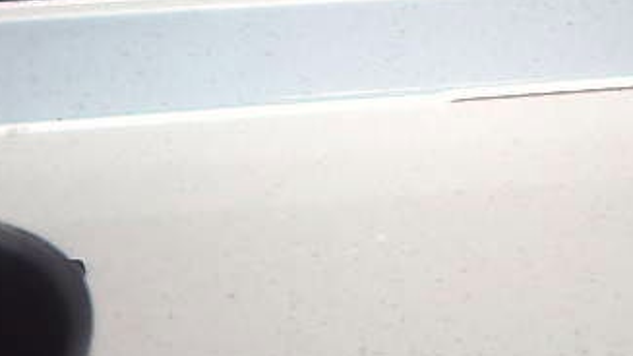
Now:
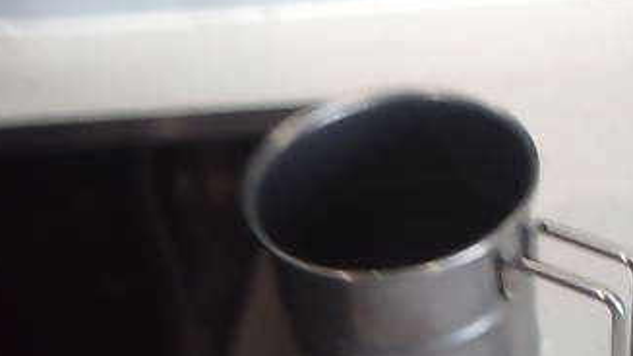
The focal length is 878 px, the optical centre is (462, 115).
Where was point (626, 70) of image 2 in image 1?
[487, 206]
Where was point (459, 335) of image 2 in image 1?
out of view
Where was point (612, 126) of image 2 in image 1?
[465, 291]
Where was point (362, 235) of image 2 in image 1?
out of view
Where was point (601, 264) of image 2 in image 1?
out of view
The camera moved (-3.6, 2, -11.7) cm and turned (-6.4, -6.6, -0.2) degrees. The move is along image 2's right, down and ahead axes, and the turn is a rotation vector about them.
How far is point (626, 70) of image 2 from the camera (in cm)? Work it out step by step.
Same point in image 1: (487, 206)
Lens distortion: small
Without the rotation = (487, 206) rotated by (6.4, 6.6, 0.2) degrees = (589, 108)
Shift in y = 108 − 70 = 38 px
Pixels from centre = 108 − 115 = -7 px
Depth = (focal length × move down − pixels from centre × move ahead) / shift = (878 × 2 − (-7) × (-11.7)) / 38 = (1756 − 81.9) / 38 = 1674.1 / 38 = 44.1 cm
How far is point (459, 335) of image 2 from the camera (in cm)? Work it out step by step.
Same point in image 1: out of view, so can't triangulate
Depth by eye ≈ 21.3 cm
